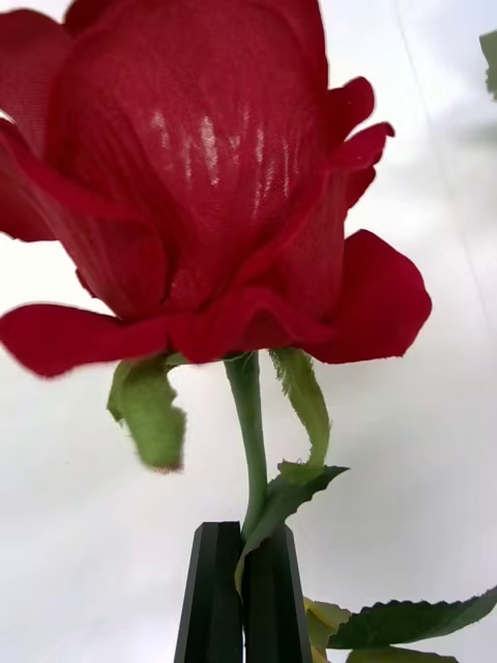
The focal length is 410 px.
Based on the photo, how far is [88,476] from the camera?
0.20m

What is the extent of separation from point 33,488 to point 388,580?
0.642 feet

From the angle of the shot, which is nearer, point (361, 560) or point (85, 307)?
point (85, 307)

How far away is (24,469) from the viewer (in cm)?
19.9

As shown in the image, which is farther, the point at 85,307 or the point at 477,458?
the point at 477,458

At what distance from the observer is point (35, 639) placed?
0.672 feet

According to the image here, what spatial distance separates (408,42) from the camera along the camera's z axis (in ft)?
0.68

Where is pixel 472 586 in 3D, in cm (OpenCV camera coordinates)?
(12.9, 14.5, 22.9)

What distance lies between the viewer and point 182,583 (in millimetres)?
211

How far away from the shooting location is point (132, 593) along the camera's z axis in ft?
0.68

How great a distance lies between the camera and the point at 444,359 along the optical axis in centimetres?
21.8

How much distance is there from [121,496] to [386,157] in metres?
0.22

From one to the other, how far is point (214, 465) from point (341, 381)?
0.258 ft

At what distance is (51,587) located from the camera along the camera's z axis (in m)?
0.20

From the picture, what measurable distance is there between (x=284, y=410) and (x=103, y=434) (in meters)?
0.09

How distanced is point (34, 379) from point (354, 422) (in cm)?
16.3

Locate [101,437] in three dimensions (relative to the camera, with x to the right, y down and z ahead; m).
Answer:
(-0.072, 0.053, 0.202)

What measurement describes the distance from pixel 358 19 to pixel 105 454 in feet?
0.83

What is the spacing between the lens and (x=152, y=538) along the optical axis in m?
0.21

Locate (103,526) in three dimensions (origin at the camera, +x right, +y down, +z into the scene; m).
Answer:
(-0.073, 0.099, 0.205)

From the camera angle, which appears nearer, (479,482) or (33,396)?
(33,396)
